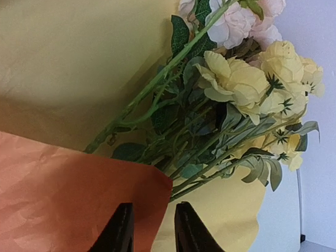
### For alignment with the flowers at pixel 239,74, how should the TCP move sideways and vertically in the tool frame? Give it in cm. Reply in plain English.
About 6.5 cm right and 4.0 cm up.

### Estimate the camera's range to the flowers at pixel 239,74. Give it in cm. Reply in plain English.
I'd estimate 15.7 cm.

